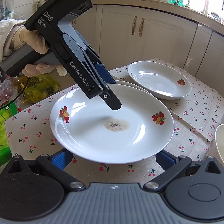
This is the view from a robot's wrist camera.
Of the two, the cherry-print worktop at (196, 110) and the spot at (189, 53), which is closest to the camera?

The cherry-print worktop at (196, 110) is nearer the lens.

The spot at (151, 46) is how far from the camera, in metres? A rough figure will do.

Depth: 0.72 metres.

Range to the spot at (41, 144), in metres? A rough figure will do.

0.18 metres, roughly.

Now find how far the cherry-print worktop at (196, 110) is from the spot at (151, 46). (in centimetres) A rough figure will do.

Best guess: 61 centimetres.

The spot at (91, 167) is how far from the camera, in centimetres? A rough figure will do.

17 centimetres or so.

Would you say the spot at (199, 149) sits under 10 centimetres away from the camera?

no

